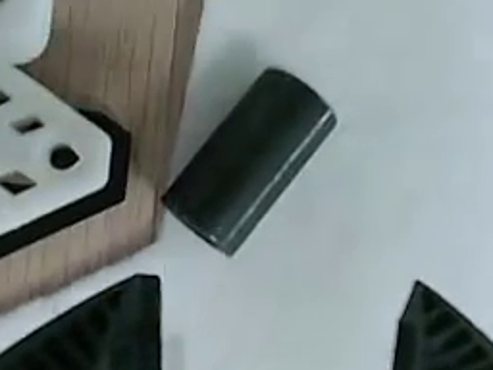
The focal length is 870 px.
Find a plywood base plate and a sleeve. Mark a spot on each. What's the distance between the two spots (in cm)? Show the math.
Plywood base plate: pixel (147, 31), depth ~ 17.7 cm
Sleeve: pixel (249, 160), depth ~ 16.2 cm
Difference across the image ~ 3.3 cm
Depth difference = 17.7 - 16.2 = 1.5 cm
Distance = sqrt(difference across the image**2 + depth difference**2) = sqrt(3.3**2 + 1.5**2) = 3.6 cm
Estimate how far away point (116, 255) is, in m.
0.174
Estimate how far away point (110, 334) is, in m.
0.121
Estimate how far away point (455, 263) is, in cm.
18.3
